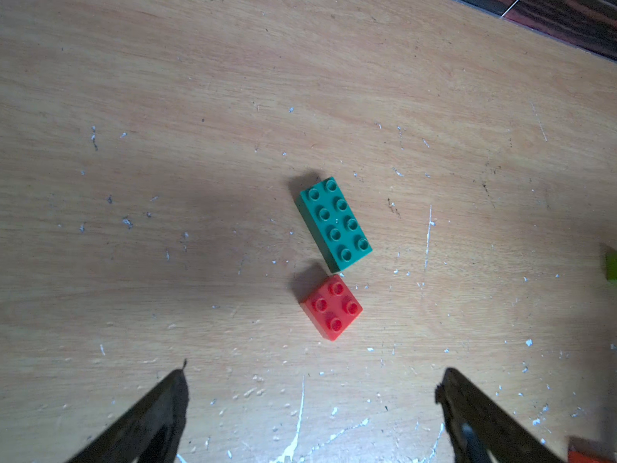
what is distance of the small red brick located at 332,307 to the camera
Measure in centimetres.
18.5 cm

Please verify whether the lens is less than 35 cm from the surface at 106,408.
Yes

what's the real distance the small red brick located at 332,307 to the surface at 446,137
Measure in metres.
0.218 m

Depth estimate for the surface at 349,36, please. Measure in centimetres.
27.4 cm

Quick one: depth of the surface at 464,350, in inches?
9.0 in

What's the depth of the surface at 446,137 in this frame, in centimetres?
28.1 cm

